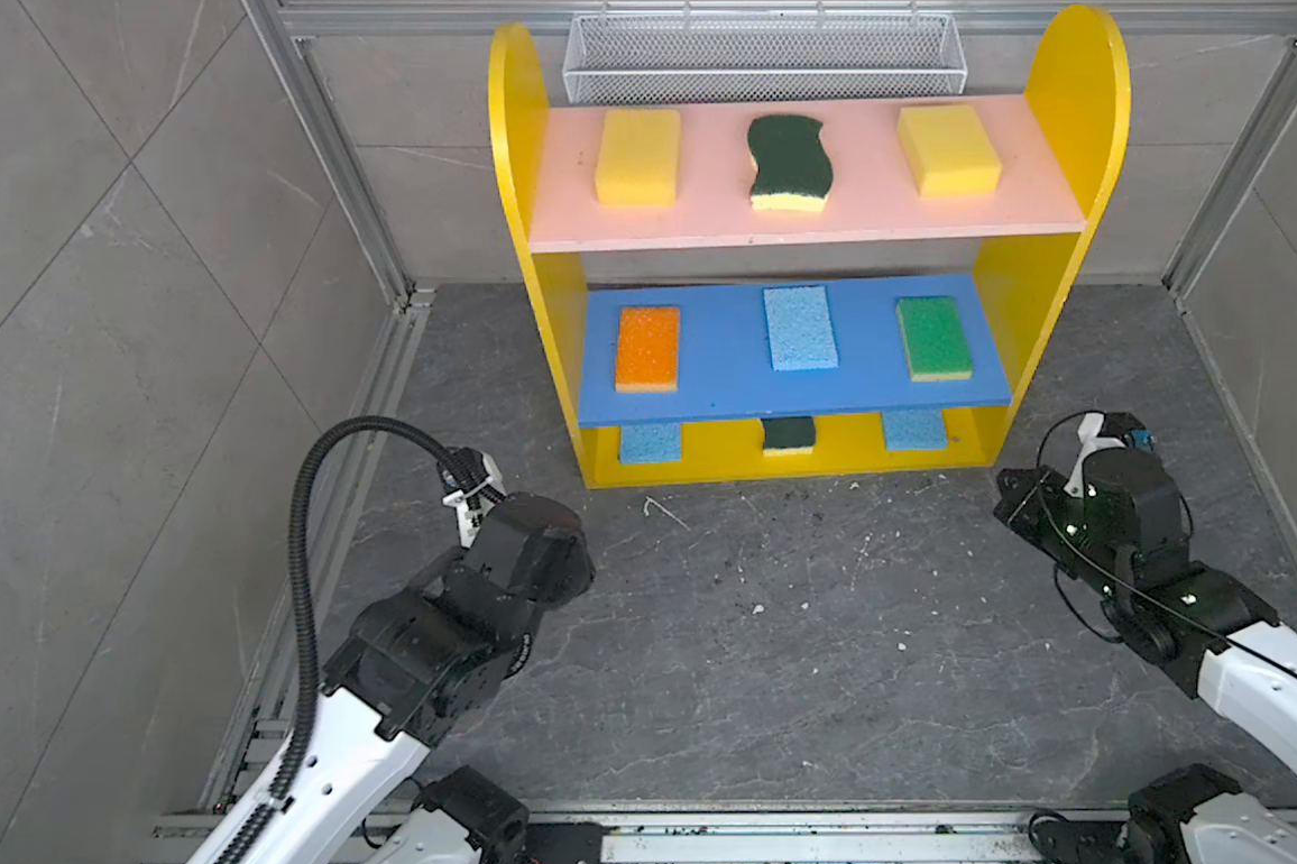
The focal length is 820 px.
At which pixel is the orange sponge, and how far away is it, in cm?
(647, 339), 95.6 cm
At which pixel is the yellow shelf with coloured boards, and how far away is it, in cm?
(822, 287), 100.6 cm
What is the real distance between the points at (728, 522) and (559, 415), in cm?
24.5
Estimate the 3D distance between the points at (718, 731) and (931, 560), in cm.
30.6
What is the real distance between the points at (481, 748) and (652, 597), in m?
0.225
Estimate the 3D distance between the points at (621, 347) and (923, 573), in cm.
43.5
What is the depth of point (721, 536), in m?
0.968
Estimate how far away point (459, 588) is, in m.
0.542
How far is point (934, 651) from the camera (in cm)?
88.3
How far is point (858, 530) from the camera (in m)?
0.973
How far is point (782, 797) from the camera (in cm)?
79.4
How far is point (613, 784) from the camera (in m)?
0.800
